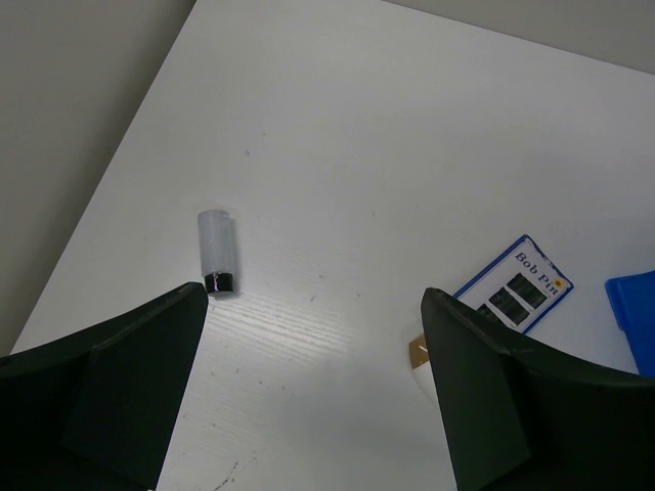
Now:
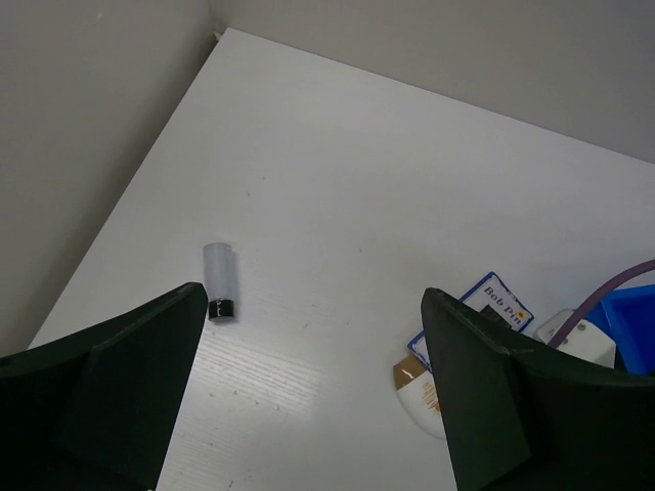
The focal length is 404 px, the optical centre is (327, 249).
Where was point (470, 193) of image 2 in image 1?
[502, 143]
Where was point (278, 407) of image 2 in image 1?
[283, 387]
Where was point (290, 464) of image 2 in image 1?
[296, 447]
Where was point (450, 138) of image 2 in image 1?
[480, 78]
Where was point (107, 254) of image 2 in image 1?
[100, 225]
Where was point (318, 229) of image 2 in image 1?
[326, 190]
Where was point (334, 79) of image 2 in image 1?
[343, 13]
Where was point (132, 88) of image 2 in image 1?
[114, 37]
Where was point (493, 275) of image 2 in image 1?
[527, 239]
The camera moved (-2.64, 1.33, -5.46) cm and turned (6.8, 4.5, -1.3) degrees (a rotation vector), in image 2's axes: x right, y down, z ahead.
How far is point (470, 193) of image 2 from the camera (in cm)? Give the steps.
In image 1: (502, 143)
Lens distortion: small
Without the rotation = (502, 143) rotated by (-6.8, -4.5, 1.3) degrees = (464, 199)
Shift in x = 464 - 470 = -6 px, too small to triangulate
Depth ~ 57.6 cm
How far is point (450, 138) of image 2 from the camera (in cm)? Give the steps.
In image 1: (480, 78)
Lens distortion: small
Without the rotation = (480, 78) rotated by (-6.8, -4.5, 1.3) degrees = (442, 139)
Shift in x = 442 - 450 = -8 px, too small to triangulate
Depth ~ 60.9 cm
